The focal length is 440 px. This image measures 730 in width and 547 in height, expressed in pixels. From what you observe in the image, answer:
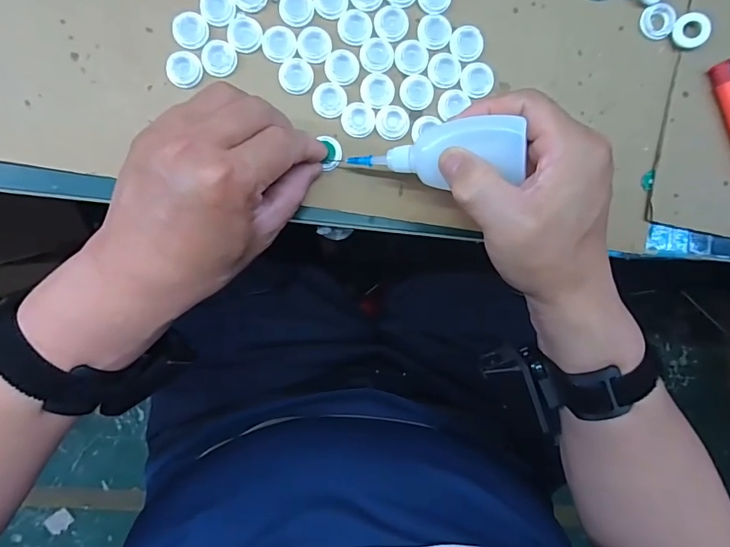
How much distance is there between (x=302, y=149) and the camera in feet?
0.84

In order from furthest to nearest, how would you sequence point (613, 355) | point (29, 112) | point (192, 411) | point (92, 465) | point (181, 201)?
point (92, 465), point (192, 411), point (29, 112), point (613, 355), point (181, 201)

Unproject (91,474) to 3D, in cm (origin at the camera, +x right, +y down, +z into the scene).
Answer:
(-64.4, 47.1, 103.5)

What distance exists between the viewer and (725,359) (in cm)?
100.0

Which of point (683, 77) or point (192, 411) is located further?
point (192, 411)

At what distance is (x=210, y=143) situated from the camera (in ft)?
0.75

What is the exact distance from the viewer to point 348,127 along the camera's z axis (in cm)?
29.9

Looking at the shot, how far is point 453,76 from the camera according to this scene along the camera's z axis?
0.979 ft

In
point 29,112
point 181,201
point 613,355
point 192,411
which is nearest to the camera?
point 181,201

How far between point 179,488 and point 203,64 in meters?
0.30

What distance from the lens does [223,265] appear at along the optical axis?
25.2cm

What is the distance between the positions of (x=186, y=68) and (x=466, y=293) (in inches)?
12.35

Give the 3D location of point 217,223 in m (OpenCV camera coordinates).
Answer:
(-0.078, -0.027, 0.232)

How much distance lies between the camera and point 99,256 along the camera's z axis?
245 mm

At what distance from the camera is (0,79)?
11.41 inches

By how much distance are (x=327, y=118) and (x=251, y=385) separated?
0.23 metres

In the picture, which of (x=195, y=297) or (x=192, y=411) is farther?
(x=192, y=411)

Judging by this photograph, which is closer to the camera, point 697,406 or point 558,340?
point 558,340

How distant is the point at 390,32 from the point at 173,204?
0.609 ft

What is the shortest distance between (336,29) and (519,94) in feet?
0.45

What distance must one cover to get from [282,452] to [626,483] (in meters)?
0.23

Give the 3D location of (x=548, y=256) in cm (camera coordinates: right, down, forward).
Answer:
(9.7, -0.9, 22.8)

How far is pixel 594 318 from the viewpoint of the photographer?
248 mm
